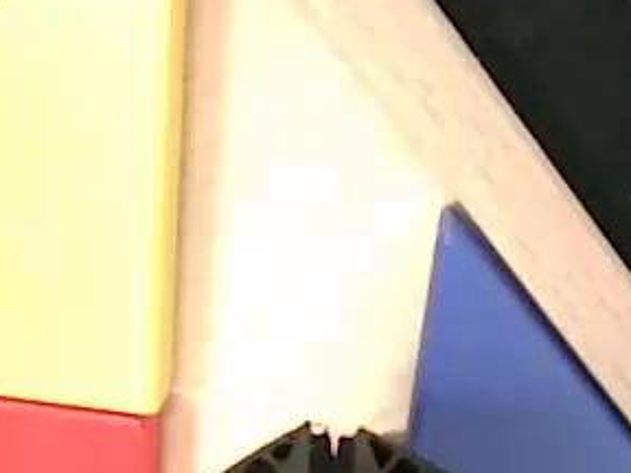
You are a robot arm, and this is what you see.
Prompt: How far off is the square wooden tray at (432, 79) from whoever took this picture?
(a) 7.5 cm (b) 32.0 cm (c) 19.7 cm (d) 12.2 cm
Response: (d) 12.2 cm

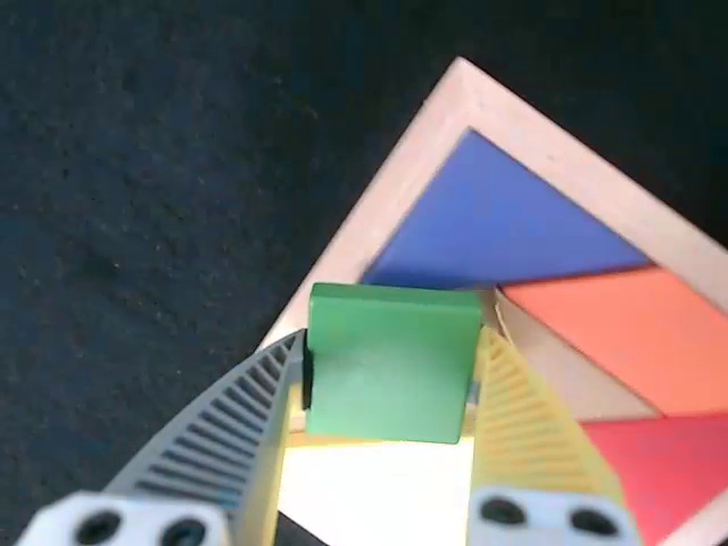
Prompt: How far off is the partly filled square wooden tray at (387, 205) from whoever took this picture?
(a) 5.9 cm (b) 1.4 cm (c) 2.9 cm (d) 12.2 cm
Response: (d) 12.2 cm

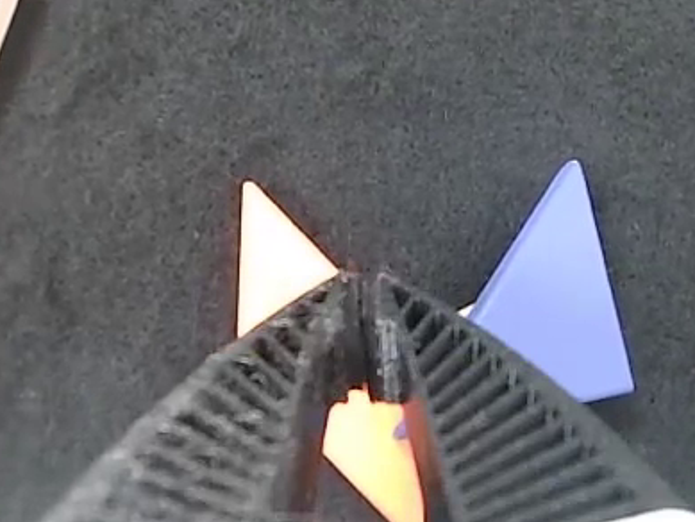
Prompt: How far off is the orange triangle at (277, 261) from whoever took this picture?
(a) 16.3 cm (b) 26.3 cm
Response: (a) 16.3 cm

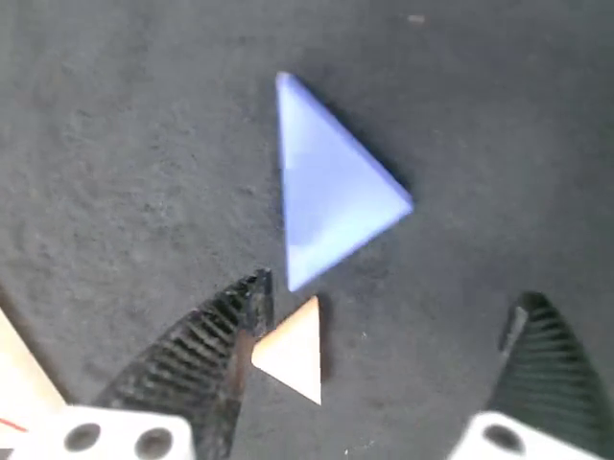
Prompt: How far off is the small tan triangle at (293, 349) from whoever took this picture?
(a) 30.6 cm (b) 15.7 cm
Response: (b) 15.7 cm

